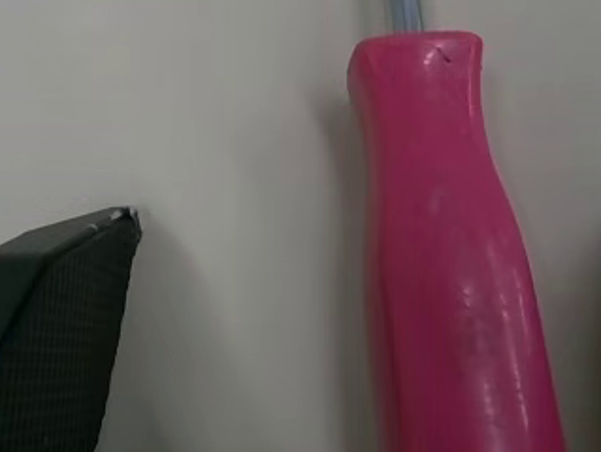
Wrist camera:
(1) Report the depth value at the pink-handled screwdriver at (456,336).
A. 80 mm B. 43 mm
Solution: A. 80 mm
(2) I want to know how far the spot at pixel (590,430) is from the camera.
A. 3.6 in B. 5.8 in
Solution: A. 3.6 in
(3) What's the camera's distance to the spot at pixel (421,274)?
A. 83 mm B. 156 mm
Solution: A. 83 mm
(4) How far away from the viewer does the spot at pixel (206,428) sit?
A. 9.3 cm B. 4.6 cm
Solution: A. 9.3 cm
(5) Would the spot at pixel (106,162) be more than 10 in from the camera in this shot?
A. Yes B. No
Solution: B. No
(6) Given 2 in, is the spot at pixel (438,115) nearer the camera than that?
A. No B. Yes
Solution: A. No
